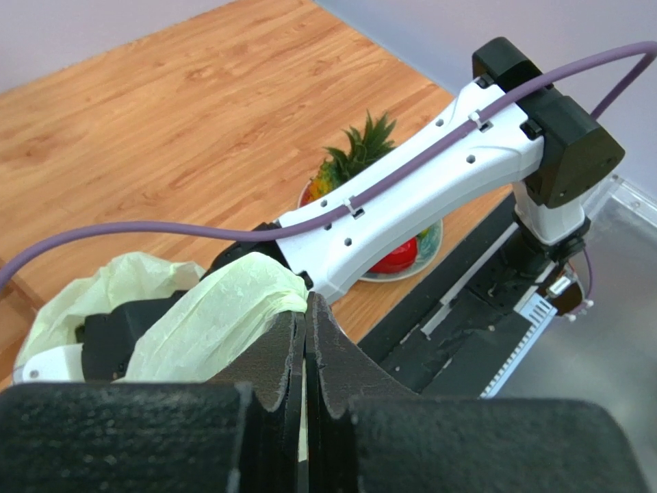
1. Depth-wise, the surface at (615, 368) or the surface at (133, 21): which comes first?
The surface at (615, 368) is the nearer one.
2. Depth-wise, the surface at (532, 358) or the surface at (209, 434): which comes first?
The surface at (209, 434) is the nearer one.
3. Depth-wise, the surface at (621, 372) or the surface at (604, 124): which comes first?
The surface at (621, 372) is the nearer one.
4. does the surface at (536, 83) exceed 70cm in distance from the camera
No.
